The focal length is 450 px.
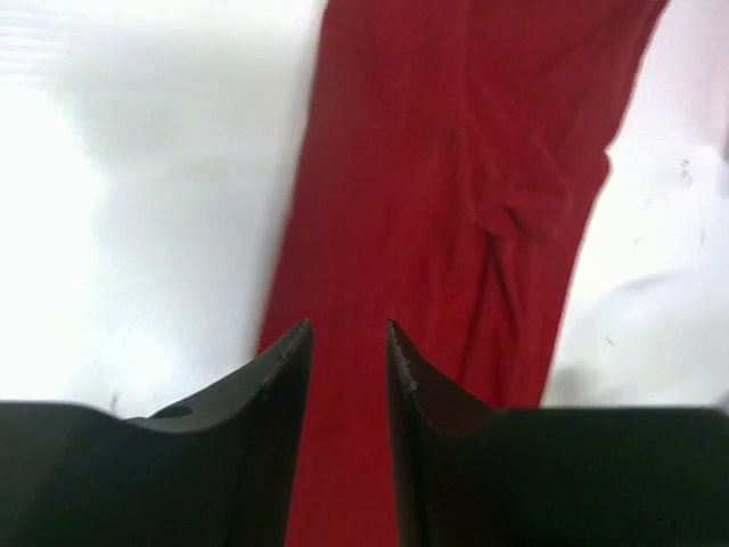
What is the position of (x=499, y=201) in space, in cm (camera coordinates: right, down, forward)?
(9.1, -5.2, 30.1)

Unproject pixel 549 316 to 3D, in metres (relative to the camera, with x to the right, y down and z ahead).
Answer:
(0.152, 0.032, 0.366)

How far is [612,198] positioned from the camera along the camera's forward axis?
1.220 ft

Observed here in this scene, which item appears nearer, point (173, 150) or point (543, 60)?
point (173, 150)

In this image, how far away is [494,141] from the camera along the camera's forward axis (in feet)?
0.940

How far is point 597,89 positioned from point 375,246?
21.5 cm

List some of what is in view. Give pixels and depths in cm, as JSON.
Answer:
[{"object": "shirt", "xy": [456, 194], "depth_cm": 27.9}]

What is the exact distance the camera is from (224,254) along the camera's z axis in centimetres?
22.7

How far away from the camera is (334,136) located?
9.32 inches

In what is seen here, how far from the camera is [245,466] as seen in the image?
0.070 meters

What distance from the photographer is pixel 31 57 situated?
172mm

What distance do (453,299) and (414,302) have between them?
0.033m

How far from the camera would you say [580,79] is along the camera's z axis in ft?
1.035

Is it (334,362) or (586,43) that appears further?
(586,43)

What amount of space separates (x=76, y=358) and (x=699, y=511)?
0.238 metres

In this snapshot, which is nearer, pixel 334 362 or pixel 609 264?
pixel 334 362

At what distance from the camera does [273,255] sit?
0.240m

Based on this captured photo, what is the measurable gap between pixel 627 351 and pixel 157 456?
497mm
